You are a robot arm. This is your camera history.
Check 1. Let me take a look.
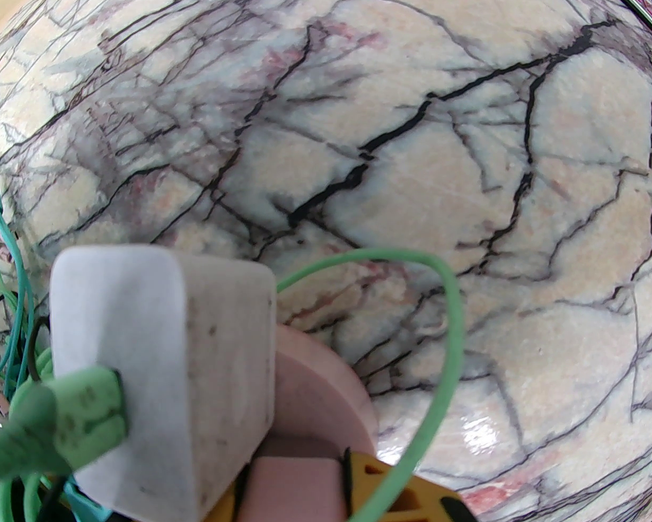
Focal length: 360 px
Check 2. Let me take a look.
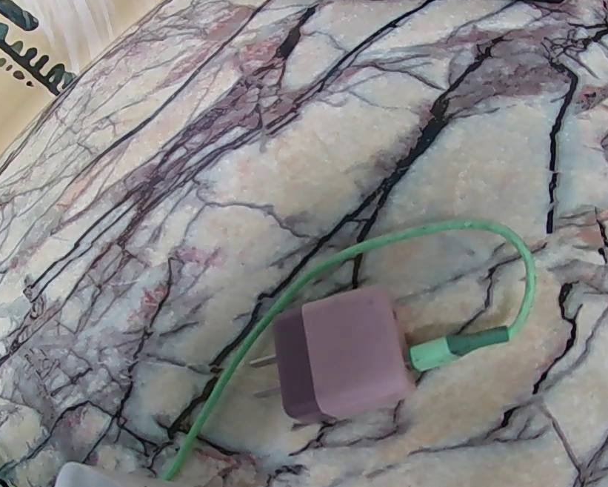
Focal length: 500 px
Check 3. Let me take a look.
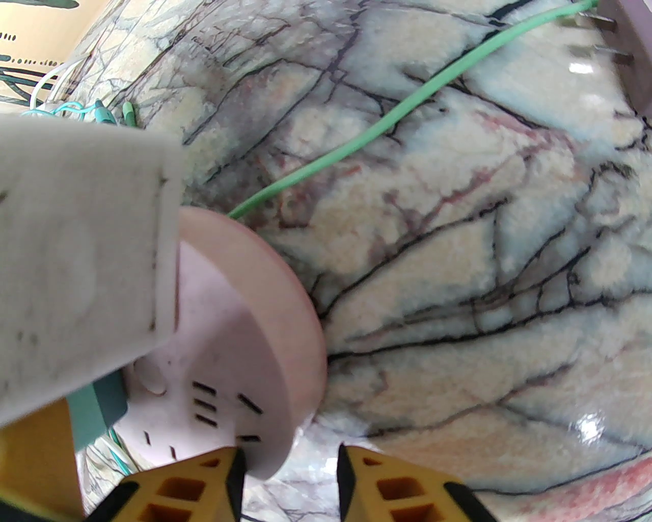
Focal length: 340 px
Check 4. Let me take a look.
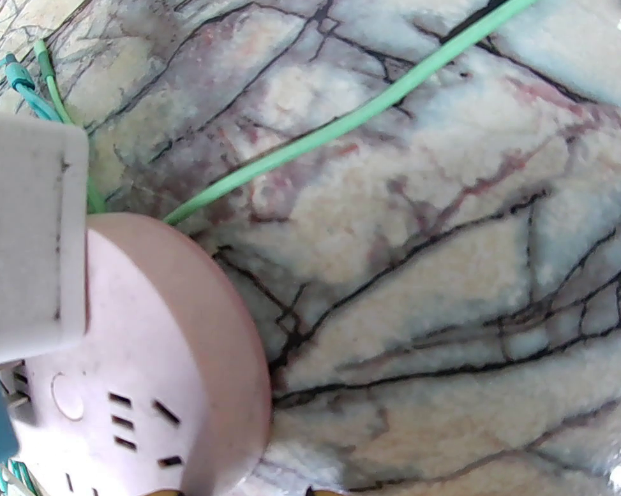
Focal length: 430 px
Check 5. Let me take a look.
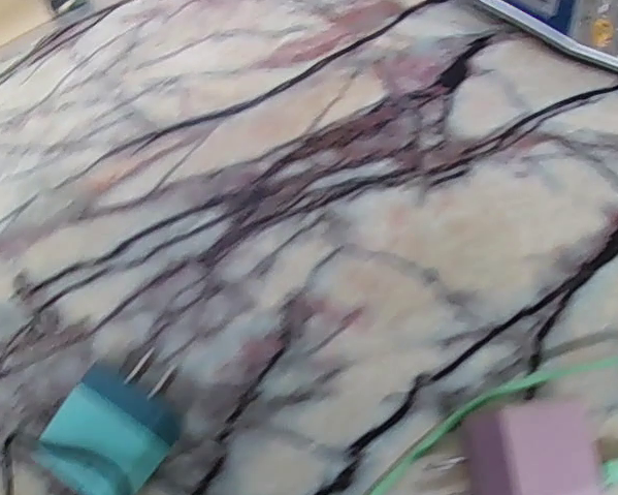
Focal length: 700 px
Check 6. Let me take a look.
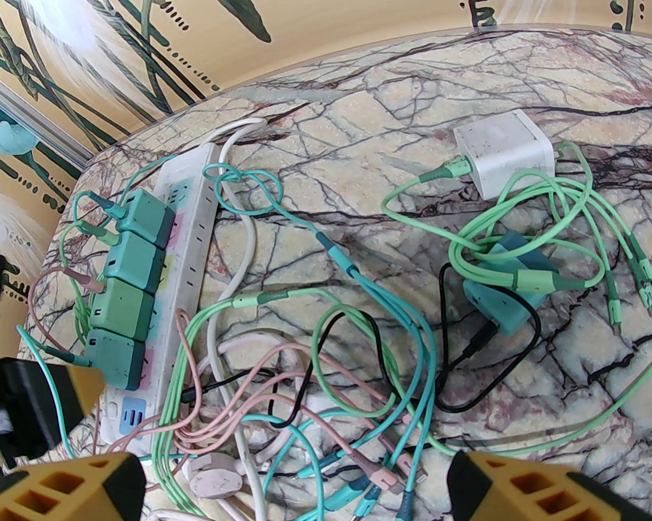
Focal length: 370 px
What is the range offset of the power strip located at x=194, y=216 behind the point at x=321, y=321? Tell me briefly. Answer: The power strip located at x=194, y=216 is farther by 3.1 inches.
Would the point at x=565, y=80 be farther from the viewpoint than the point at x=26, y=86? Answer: no
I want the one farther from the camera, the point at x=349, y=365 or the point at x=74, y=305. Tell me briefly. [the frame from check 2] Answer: The point at x=74, y=305 is more distant.
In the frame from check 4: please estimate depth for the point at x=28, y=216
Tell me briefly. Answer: Maybe 3.0 inches.
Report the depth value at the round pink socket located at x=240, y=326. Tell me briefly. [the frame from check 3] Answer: It's about 3.3 inches away.
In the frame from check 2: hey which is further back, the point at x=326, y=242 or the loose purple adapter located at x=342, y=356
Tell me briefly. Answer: The point at x=326, y=242 is deeper.
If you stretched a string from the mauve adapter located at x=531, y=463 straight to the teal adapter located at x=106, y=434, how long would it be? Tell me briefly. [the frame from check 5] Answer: About 6.1 inches.
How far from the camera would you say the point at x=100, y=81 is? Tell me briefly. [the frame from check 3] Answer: 9.0 inches.
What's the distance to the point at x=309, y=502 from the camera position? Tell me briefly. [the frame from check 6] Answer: Close to 7.6 inches.
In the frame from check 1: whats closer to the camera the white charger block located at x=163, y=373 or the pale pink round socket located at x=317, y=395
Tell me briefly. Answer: That's the white charger block.
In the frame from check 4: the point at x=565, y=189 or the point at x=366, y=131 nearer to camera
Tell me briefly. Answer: The closer one is the point at x=565, y=189.
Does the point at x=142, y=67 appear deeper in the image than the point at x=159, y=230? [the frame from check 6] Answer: yes
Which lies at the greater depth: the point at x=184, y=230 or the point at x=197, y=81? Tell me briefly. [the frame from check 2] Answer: The more distant is the point at x=197, y=81.
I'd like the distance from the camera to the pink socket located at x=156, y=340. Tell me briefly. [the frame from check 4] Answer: 3.2 inches from the camera.
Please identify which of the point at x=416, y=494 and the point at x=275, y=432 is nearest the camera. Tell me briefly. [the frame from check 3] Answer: The point at x=416, y=494, by the look of it.
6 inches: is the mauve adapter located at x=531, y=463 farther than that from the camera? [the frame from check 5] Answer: yes
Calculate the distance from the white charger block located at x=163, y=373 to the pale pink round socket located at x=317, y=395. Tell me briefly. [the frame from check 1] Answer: Roughly 2.5 inches.
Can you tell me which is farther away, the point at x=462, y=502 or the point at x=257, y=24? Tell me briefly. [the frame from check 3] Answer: The point at x=257, y=24 is deeper.
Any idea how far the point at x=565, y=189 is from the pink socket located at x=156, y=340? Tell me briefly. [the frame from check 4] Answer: I'd say 3.7 inches.
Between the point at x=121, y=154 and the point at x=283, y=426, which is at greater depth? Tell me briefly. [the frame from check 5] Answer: That's the point at x=121, y=154.
